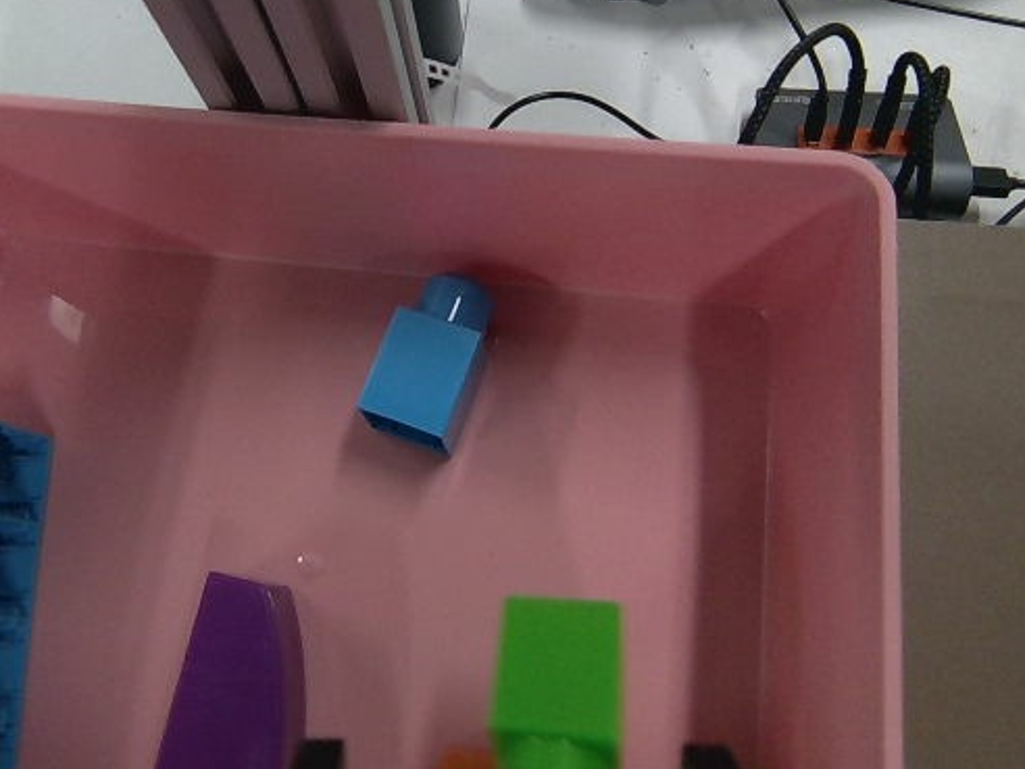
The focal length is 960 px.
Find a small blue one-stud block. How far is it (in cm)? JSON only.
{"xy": [428, 361], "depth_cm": 32.2}
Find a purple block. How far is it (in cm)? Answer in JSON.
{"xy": [238, 705], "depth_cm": 29.0}
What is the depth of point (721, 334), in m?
0.345
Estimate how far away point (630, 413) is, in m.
0.339
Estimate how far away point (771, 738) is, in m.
0.290
